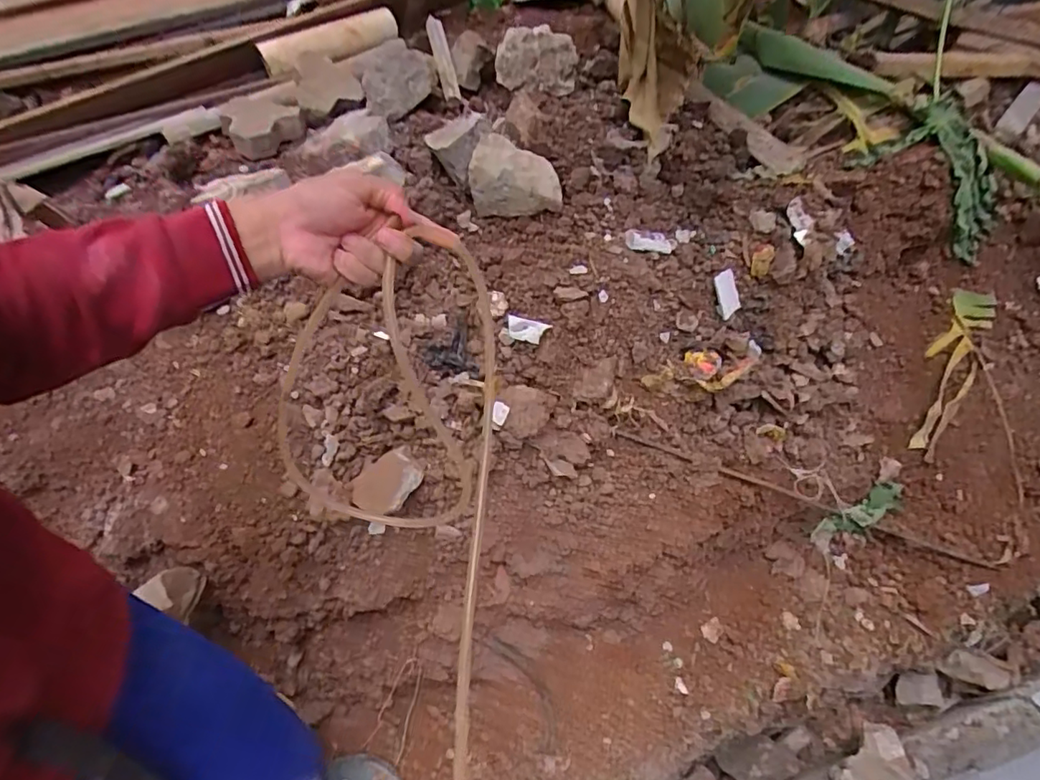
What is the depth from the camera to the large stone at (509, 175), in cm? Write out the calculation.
Opposite edges: (467, 183), (560, 183)
Actual span parallel to the image plane ≈ 18.9 cm
Span in pixels = 560 − 467 = 93 px
Focal length ≈ 570 px
Depth = focal length × actual span ÷ span in pixels = 570 × 18.9 ÷ 93 = 115.8 cm
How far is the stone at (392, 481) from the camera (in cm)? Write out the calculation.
Opposite edges: (408, 452), (359, 508)
Actual span parallel to the image plane ≈ 12.6 cm
Span in pixels = √((408 − 359)² + (508 − 452)²) = 74 px
Depth = focal length × actual span ÷ span in pixels = 570 × 12.6 ÷ 74 = 97.1 cm
